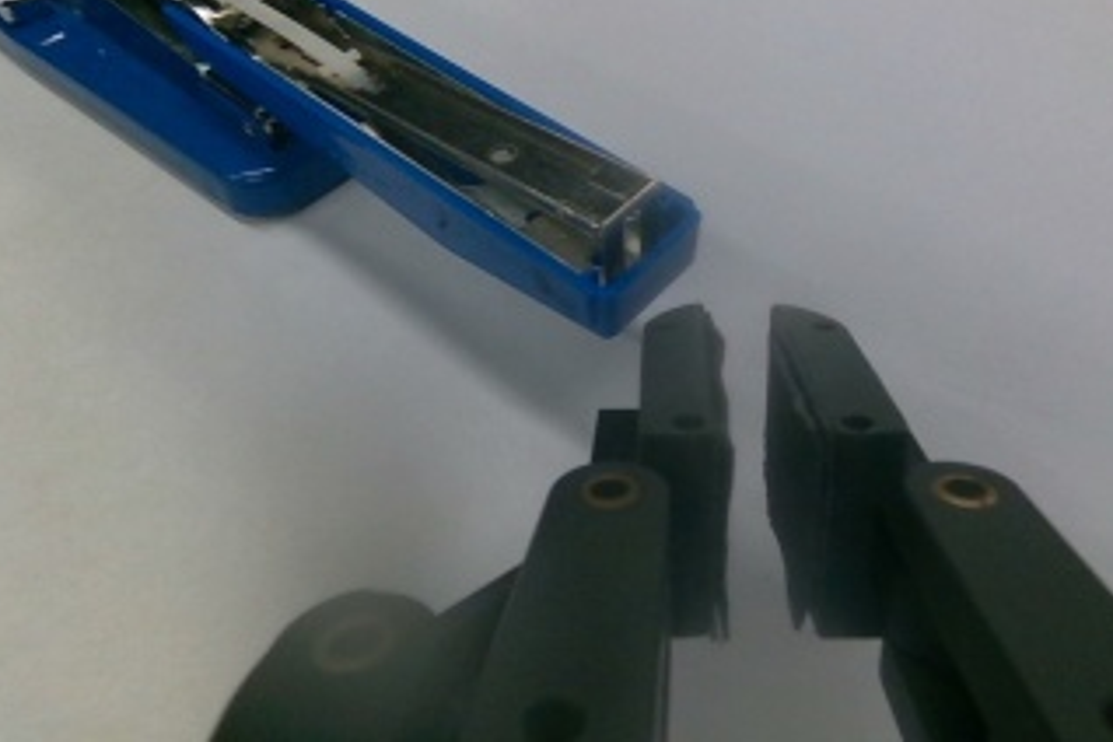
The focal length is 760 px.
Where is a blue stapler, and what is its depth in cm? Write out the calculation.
Location: (243, 71)
Endpoints: (242, 212), (358, 12)
Size in the image = sqrt((358 - 242)**2 + (212 - 12)**2) = 231 px
True size ~ 4.6 cm
Depth = focal length * true size / size in the image = 760 * 4.6 / 231 = 15.1 cm
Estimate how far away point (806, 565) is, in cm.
7.9
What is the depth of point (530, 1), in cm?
20.8
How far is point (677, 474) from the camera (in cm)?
7.5
